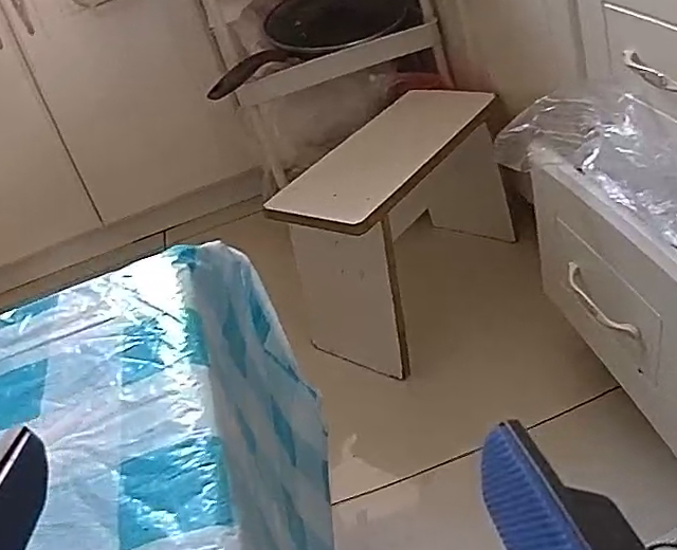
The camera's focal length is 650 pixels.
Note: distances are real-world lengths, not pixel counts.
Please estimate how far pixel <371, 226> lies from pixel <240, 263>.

0.23 m

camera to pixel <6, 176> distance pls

1.26 m

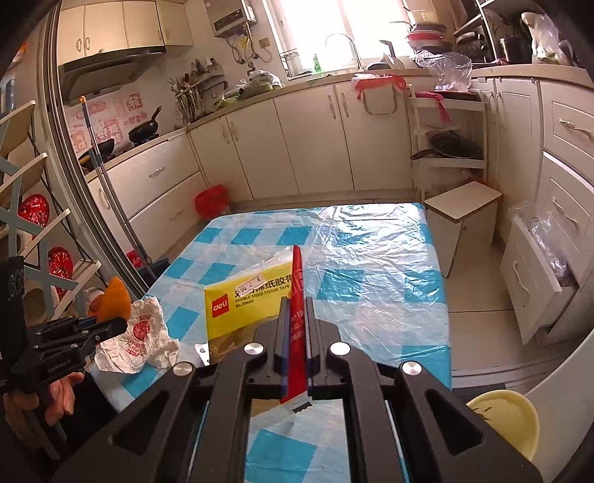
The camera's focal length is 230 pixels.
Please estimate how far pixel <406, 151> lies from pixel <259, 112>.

0.90 m

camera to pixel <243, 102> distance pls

1.20 m

